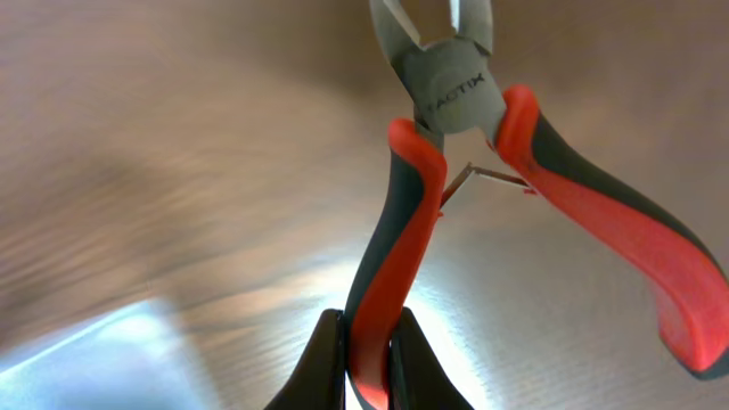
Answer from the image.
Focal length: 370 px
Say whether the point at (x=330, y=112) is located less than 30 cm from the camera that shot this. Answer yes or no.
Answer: yes
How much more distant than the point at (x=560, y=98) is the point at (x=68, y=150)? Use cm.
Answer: The gap is 2.9 cm.
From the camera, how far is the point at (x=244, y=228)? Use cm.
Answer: Approximately 19.3 cm.
